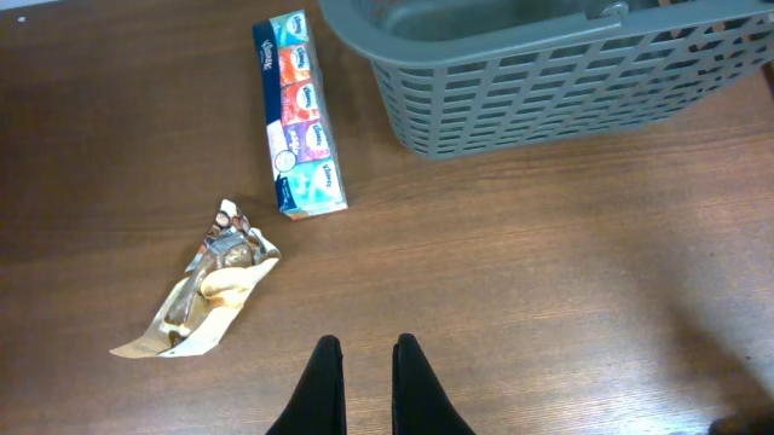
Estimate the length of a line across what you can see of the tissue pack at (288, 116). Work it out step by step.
Real size ≈ 7.3 cm
Endpoints: (267, 121), (326, 109)
Size in pixels = √((326 - 267)² + (121 - 109)²) = 60 px
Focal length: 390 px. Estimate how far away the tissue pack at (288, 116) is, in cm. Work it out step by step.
Depth = focal length · real size / size in pixels = 390 · 7.3 / 60 = 47.5 cm
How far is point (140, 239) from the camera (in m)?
0.51
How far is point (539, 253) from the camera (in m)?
0.47
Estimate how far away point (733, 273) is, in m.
0.45
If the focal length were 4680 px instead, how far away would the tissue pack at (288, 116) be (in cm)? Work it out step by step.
Depth = focal length · real size / size in pixels = 4680 · 7.3 / 60 = 569.4 cm
